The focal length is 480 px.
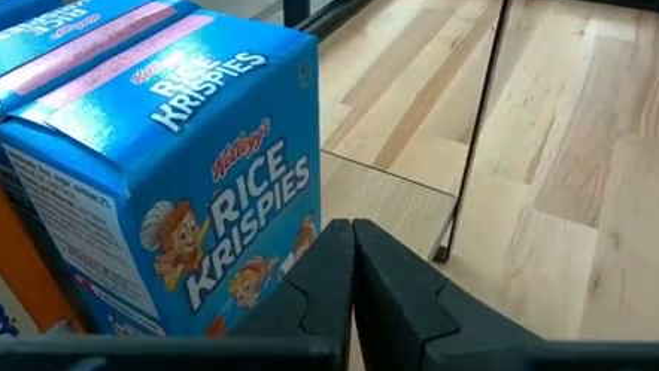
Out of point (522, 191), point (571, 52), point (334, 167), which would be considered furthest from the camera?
point (571, 52)

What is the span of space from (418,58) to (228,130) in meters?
0.389

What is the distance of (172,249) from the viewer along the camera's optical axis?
0.107 meters

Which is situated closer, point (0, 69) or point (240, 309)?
point (0, 69)

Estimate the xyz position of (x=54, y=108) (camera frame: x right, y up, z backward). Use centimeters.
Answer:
(-6.0, 1.7, -10.2)

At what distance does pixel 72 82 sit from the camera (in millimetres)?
109

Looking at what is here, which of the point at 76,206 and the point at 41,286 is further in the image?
the point at 41,286

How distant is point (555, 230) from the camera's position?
301 mm

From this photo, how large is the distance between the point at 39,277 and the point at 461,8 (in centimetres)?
53.8

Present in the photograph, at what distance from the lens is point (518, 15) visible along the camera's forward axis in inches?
21.22

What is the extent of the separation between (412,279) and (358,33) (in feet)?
1.528

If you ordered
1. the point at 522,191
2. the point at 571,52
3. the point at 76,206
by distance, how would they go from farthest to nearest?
1. the point at 571,52
2. the point at 522,191
3. the point at 76,206

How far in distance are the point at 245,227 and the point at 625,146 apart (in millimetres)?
337

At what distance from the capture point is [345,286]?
0.073 m

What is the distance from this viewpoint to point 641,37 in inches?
19.36

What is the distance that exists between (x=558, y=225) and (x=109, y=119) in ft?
0.921

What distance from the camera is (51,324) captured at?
0.137 meters

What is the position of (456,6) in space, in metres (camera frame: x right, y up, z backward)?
(0.149, 0.210, -0.560)

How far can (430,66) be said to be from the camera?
17.89 inches

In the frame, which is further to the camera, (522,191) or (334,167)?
(522,191)

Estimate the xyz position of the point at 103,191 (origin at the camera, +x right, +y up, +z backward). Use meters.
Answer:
(-0.043, -0.001, -0.091)

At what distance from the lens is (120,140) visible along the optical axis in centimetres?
9.4

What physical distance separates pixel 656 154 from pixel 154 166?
0.378m
